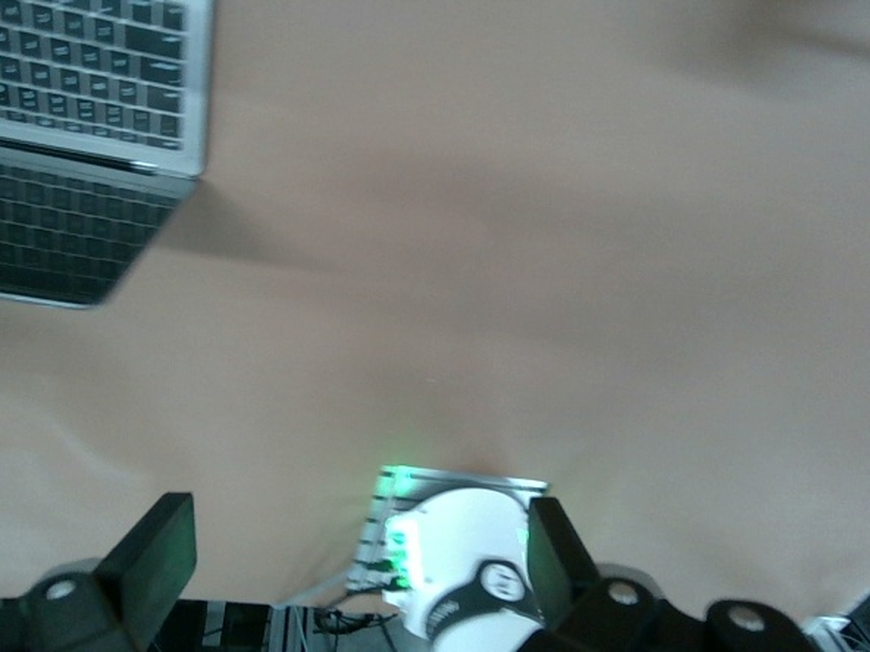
Operator: How much more forward travel do the fingers need to be level with the laptop? Answer in metres. Round it.
Robot: 0.25 metres.
Operator: To center the laptop on the gripper's axis, what sideways and vertical motion is required? Answer in metres. Round it.
Robot: That's 0.21 metres left and 0.20 metres up.
